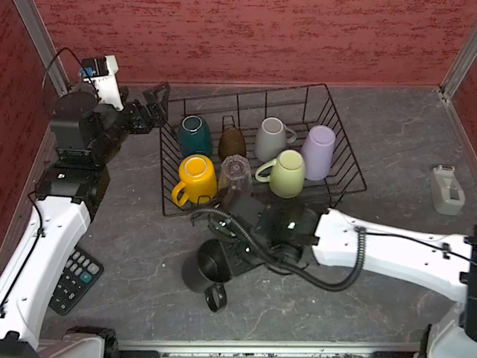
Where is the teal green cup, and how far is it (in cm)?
(194, 135), 95.1 cm
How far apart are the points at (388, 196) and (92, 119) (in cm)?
75.2
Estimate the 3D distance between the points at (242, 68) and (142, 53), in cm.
29.8
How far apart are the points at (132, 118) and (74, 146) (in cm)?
12.9
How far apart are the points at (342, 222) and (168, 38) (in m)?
0.782
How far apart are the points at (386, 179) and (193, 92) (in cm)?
60.3
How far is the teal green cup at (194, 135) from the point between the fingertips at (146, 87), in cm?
22.4
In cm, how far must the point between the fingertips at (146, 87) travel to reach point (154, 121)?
9.6
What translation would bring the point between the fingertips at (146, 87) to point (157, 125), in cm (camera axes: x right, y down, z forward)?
3.3, 7.1, -6.2
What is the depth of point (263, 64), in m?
1.212
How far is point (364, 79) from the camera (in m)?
1.259
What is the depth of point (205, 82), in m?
1.277
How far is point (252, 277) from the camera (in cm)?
87.2
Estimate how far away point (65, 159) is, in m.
0.582
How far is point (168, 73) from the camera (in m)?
1.246
